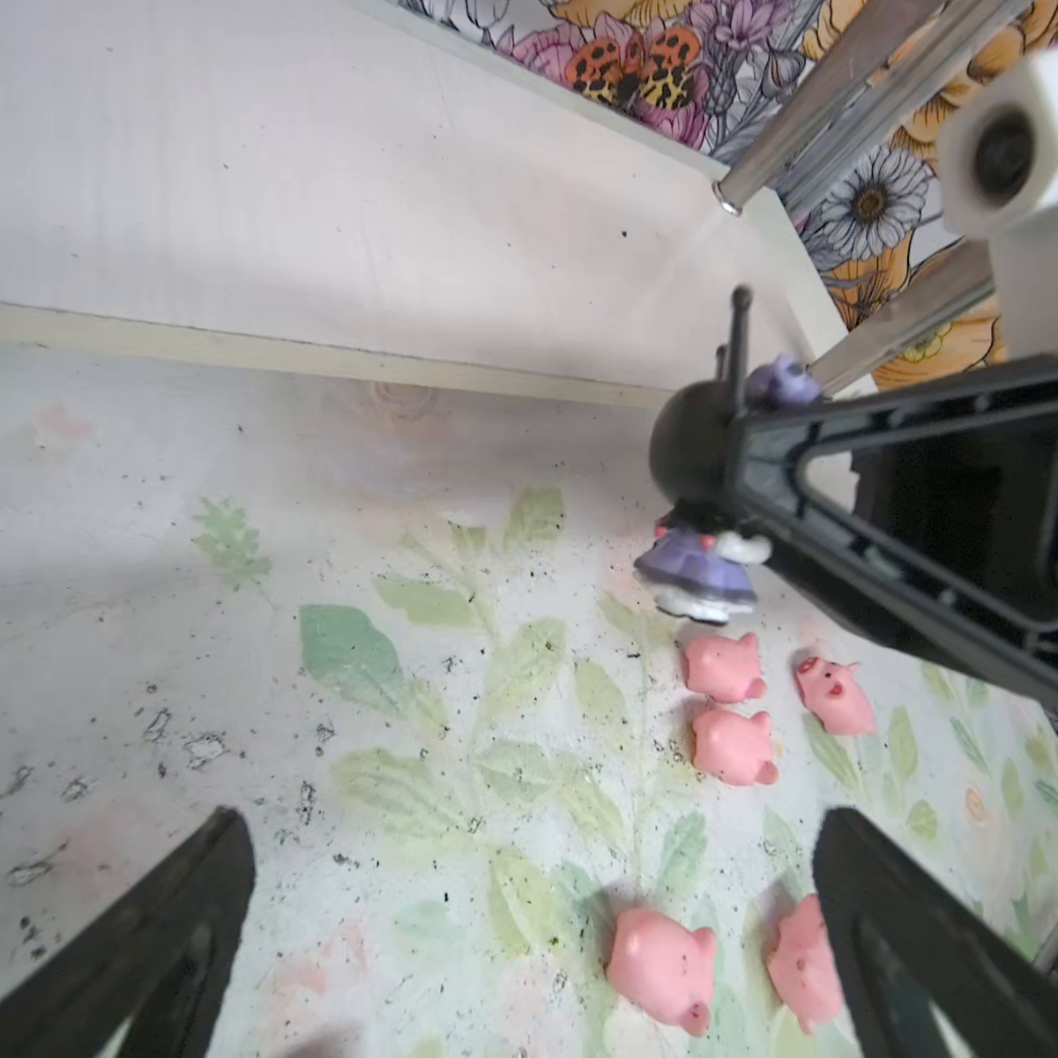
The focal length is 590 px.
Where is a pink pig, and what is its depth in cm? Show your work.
Position in the image: (663, 957)
Opposite edges: (612, 954), (713, 986)
Apparent size = √((713 - 612)² + (986 - 954)²) = 106 px
Physical size ≈ 4.2 cm
Depth = focal length · physical size / apparent size = 590 · 4.2 / 106 = 23.4 cm
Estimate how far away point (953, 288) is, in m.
0.326
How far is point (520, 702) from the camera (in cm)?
26.1
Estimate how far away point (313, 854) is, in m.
0.197
